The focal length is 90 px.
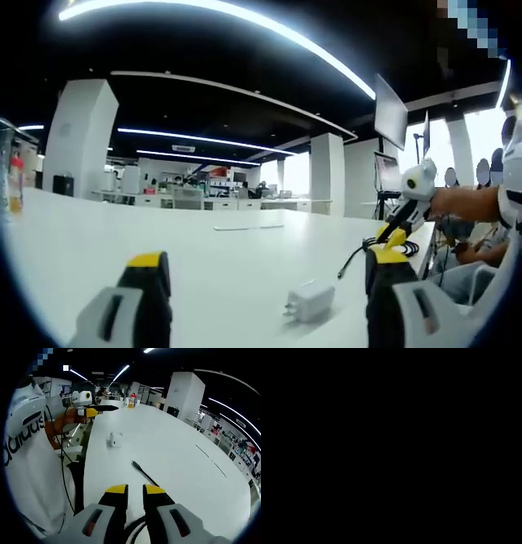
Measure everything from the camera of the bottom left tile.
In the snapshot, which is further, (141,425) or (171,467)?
(141,425)

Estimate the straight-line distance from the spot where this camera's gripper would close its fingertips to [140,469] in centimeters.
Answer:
7.9

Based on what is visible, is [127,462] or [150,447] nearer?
[127,462]

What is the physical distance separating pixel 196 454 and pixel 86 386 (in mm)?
7434

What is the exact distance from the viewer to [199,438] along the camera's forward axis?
25.20 inches

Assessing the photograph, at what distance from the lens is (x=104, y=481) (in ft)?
0.528

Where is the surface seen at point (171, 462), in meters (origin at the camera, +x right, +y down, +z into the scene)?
(0.120, 0.051, 0.260)

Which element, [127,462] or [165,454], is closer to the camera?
[127,462]

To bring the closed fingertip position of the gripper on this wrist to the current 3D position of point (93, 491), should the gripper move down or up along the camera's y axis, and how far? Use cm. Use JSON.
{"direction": "down", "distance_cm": 2.9}

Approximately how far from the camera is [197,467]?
26.4 cm

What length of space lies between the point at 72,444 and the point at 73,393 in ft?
4.453

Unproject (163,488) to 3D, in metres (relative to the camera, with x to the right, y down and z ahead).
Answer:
(0.066, 0.094, 0.175)

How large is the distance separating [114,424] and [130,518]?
1.316 feet

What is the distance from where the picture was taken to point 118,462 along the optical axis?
0.214 meters

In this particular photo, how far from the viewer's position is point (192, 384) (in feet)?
6.261

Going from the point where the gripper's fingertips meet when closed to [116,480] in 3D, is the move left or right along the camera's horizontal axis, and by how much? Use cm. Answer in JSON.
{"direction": "left", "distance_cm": 5.0}

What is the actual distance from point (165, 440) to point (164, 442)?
2.4 centimetres

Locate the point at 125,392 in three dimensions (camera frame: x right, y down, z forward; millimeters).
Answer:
(-790, -4664, 6176)

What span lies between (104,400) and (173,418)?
3.792 feet

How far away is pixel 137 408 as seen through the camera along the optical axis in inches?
42.74

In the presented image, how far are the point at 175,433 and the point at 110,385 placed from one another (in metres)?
7.383

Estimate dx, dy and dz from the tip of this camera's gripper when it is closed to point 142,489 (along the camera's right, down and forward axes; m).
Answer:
(0.003, 0.032, 0.037)

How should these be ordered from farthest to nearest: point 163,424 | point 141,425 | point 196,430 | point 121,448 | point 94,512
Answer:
1. point 196,430
2. point 163,424
3. point 141,425
4. point 121,448
5. point 94,512

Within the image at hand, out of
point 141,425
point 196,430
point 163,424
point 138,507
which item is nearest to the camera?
point 138,507

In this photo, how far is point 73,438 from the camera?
4.671 feet

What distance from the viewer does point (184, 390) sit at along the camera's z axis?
2.205m

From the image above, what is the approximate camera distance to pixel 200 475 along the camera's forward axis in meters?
0.226
